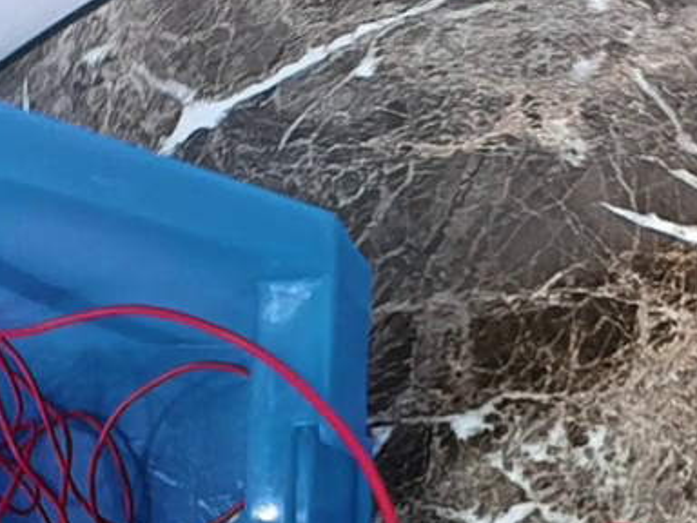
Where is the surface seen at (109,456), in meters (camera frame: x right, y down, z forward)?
(-0.072, 0.056, 0.170)

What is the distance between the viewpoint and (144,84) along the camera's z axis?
216 millimetres

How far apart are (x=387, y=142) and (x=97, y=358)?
0.108 m

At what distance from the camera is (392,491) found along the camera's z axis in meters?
0.149

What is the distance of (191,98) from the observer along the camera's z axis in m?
0.206

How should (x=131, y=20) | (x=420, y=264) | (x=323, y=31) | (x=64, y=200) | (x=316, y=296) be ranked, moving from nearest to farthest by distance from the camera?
(x=64, y=200), (x=316, y=296), (x=420, y=264), (x=323, y=31), (x=131, y=20)

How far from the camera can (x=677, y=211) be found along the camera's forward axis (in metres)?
0.151

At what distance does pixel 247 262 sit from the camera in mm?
107

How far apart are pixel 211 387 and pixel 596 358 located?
0.102 m

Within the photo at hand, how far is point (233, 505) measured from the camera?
156mm

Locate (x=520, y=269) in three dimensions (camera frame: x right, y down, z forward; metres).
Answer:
(0.044, 0.002, 0.158)

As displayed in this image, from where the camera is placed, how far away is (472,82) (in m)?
0.179

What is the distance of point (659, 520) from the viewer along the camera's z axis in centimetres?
12.8

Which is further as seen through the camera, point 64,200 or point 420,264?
point 420,264

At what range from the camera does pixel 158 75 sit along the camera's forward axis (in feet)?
0.705

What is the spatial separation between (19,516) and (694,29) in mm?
266

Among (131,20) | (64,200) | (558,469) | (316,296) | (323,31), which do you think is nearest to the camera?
(64,200)

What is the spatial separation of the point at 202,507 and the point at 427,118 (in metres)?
0.127

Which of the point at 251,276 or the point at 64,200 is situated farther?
the point at 251,276

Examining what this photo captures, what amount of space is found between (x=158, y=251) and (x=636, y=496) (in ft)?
0.397

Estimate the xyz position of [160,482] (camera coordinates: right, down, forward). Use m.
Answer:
(-0.054, 0.061, 0.164)

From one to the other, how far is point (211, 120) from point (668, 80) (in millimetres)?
144

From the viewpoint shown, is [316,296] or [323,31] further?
[323,31]
